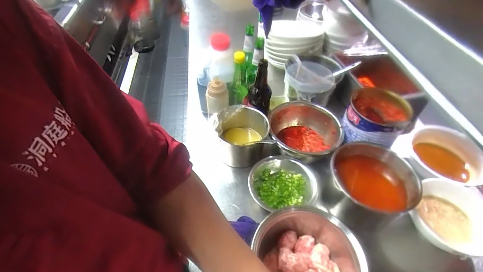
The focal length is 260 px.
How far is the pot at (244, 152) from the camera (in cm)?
75.6
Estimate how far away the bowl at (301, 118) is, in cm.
76.0
